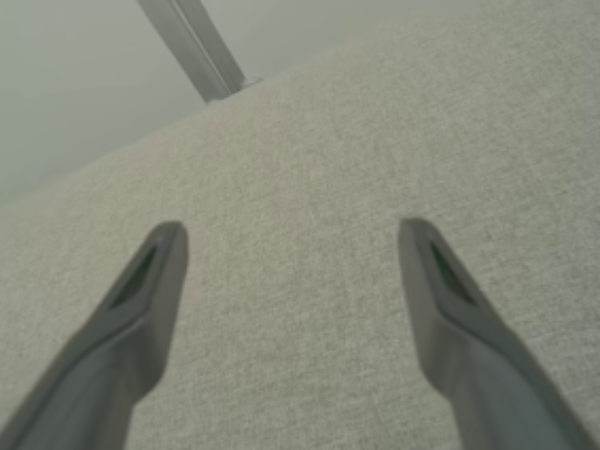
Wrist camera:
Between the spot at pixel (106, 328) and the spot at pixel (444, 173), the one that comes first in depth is the spot at pixel (106, 328).
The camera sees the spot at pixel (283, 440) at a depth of 0.203 m.
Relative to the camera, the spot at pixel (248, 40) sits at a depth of 0.748 m.
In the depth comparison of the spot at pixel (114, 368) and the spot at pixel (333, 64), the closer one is the spot at pixel (114, 368).
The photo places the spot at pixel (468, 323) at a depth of 0.082 m.
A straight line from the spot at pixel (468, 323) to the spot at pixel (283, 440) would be 0.141 m long.
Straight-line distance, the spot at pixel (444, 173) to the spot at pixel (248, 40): 0.563 m.
